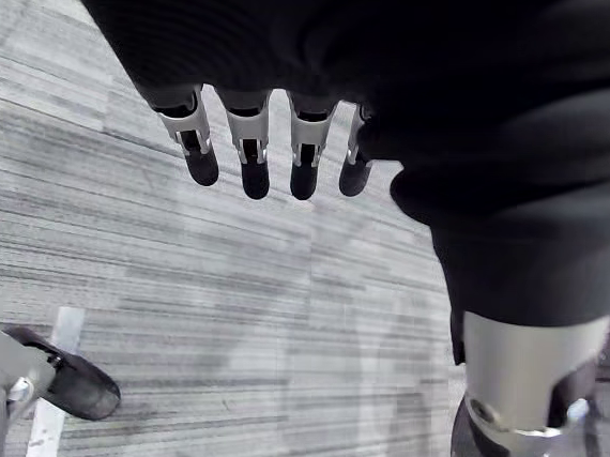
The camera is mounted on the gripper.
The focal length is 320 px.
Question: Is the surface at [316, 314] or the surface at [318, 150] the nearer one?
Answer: The surface at [318, 150]

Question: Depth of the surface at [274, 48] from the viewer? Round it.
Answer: 6 centimetres

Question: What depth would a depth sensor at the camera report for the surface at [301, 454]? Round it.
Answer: 59 centimetres

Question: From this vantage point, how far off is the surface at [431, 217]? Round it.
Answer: 6 centimetres

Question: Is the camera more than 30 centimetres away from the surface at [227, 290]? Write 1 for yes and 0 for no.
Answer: 1

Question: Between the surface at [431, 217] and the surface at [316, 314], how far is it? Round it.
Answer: 64 centimetres

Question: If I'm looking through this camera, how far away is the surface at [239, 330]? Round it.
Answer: 59 centimetres

